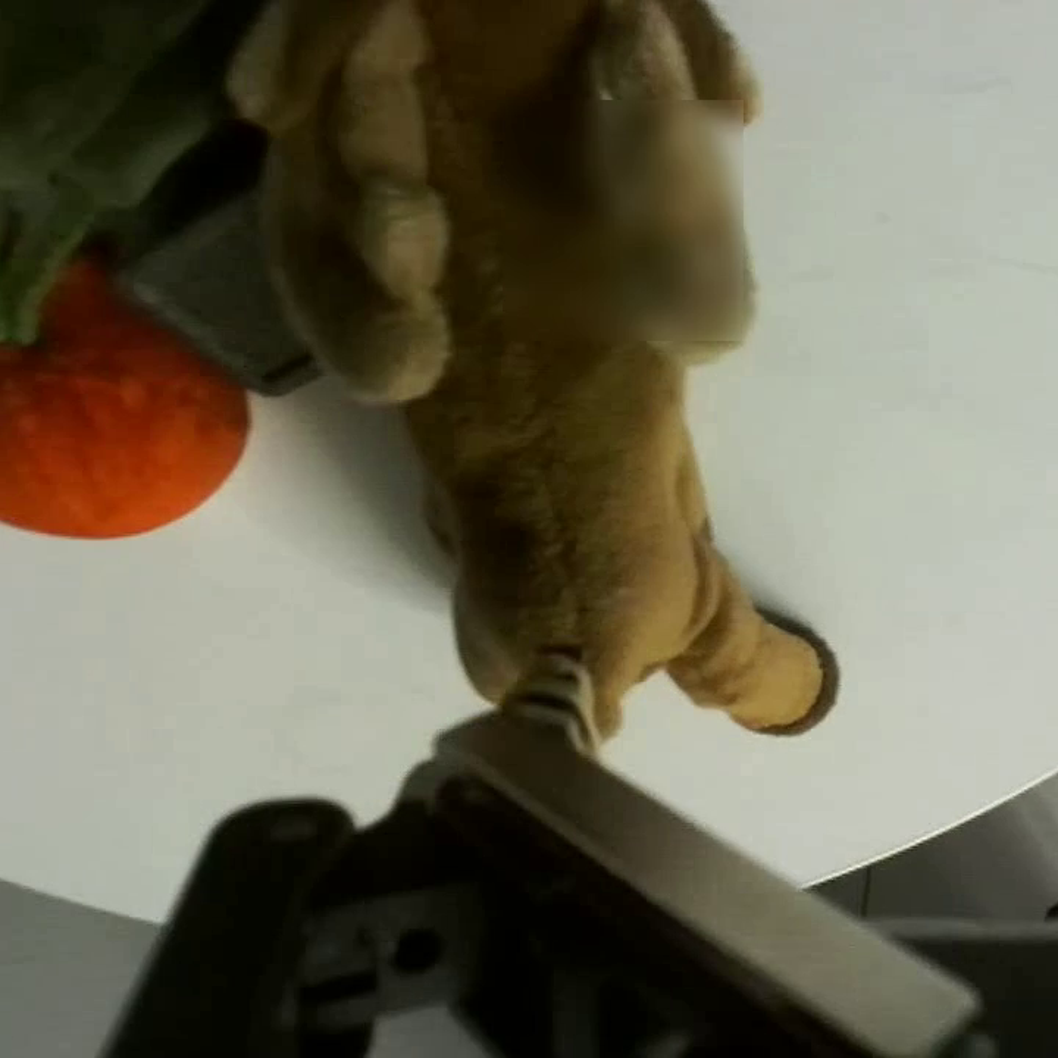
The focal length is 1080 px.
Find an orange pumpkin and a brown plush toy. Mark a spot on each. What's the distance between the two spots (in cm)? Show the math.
Orange pumpkin: pixel (78, 428), depth ≈ 26.8 cm
Brown plush toy: pixel (510, 259), depth ≈ 19.5 cm
Offset across the image ≈ 12.1 cm
Depth offset = 26.8 - 19.5 = 7.3 cm
Total distance = √(offset across the image² + depth offset²) = √(12.1² + 7.3²) = 14.1 cm
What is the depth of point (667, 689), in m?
0.335
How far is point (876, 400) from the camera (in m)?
0.265
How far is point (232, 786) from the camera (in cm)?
42.6
